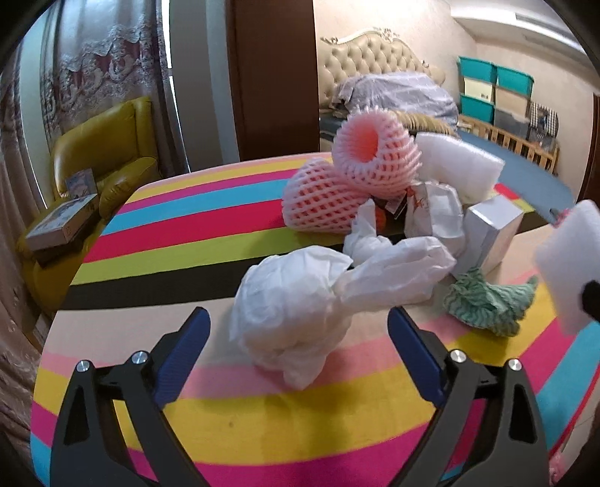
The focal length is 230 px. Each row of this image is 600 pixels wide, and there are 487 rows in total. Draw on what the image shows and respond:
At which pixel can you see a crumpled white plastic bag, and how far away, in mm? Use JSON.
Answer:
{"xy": [293, 311], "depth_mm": 106}

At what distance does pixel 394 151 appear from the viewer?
169 mm

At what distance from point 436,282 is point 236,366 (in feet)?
0.441

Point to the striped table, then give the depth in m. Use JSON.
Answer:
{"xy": [188, 232], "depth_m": 0.264}

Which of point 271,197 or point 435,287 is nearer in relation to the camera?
point 435,287

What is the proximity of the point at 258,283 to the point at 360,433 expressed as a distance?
0.108 meters

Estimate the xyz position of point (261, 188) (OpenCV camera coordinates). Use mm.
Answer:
(-58, -89, 344)

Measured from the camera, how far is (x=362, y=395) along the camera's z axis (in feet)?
0.386

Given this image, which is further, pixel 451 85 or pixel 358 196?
pixel 451 85

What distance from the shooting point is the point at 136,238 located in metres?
0.266

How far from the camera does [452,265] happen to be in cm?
10.2

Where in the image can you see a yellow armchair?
(101, 161)

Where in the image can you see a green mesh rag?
(484, 300)

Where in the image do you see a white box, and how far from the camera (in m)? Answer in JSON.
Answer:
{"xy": [491, 225], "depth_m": 0.133}

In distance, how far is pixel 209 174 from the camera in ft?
1.348

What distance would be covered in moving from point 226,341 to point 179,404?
2.43 inches

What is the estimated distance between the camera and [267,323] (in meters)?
0.106

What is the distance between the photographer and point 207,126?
4.090 ft

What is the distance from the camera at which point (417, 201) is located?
0.625 feet

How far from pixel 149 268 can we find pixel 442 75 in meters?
3.416

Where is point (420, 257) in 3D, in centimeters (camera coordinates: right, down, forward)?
(5.8, 0.6, 10.1)

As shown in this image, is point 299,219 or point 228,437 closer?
point 228,437
